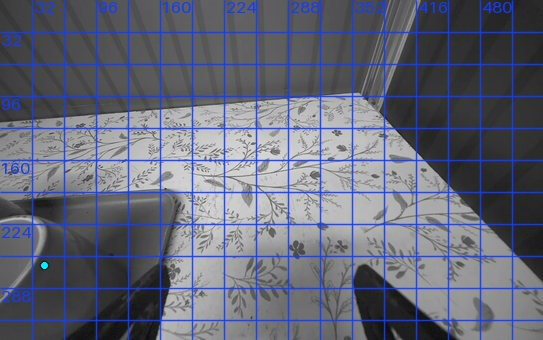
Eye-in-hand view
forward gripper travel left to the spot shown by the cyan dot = 1.4 cm
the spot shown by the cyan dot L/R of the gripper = Left
